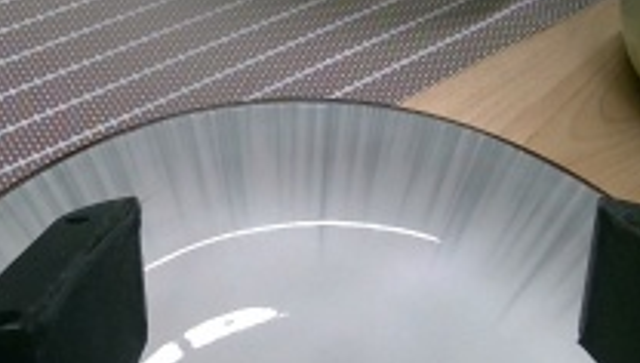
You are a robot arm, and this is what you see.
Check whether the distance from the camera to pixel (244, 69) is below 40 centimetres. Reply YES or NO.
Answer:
YES
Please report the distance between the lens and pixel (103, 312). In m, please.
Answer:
about 0.082 metres
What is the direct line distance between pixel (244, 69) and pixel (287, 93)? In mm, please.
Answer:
about 16 millimetres
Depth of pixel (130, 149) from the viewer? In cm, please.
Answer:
about 14.1 centimetres
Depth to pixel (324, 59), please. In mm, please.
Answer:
about 216 millimetres
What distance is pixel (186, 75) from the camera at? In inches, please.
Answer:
about 8.1 inches
